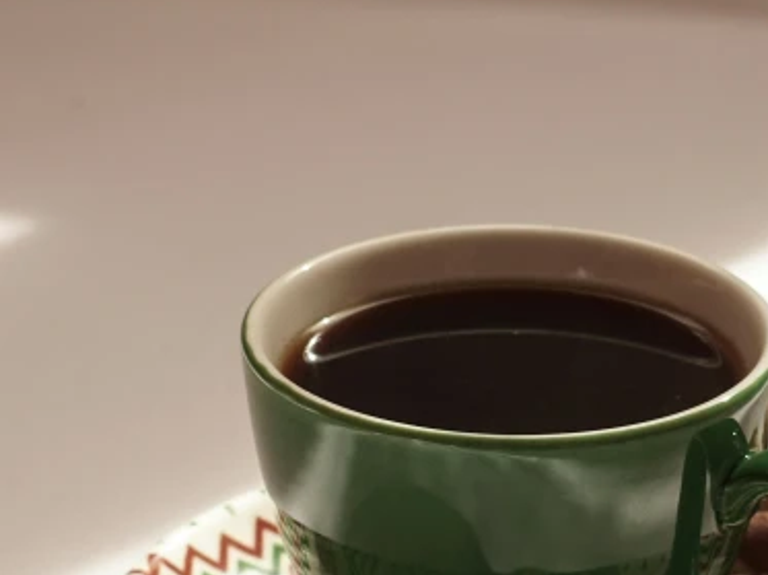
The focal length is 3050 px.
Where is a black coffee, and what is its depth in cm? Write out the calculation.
Pixel: (509, 359)
Edge pixels: (287, 355), (736, 363)
Size in the image = sqrt((736 - 287)^2 + (363 - 355)^2) = 449 px
Actual size: about 8.1 cm
Depth = focal length * actual size / size in the image = 3050 * 8.1 / 449 = 55.0 cm
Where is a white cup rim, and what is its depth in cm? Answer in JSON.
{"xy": [530, 266], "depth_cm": 57.7}
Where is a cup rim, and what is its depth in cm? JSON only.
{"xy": [501, 435], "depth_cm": 49.8}
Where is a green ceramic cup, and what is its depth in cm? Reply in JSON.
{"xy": [534, 518], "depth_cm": 50.4}
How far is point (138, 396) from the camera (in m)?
0.732
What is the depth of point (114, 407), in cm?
72.6
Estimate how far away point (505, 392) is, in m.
0.540
